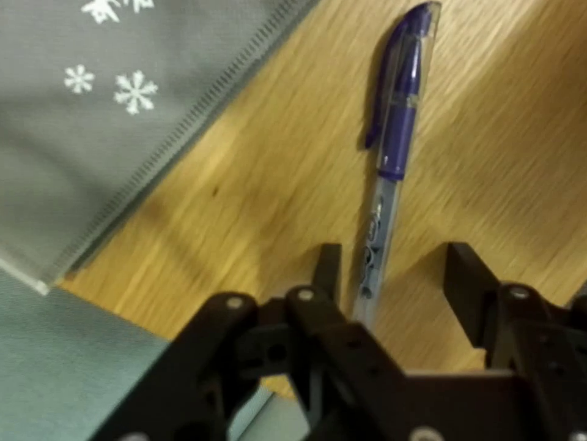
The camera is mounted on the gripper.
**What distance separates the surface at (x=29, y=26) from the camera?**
That's 13.2 cm.

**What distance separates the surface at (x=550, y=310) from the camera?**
That's 12.4 cm.

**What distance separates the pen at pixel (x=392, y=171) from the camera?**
That's 14.7 cm.

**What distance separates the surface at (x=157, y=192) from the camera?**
That's 15.5 cm.

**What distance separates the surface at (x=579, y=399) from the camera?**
That's 7.6 cm.

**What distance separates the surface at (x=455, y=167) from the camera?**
That's 15.9 cm.

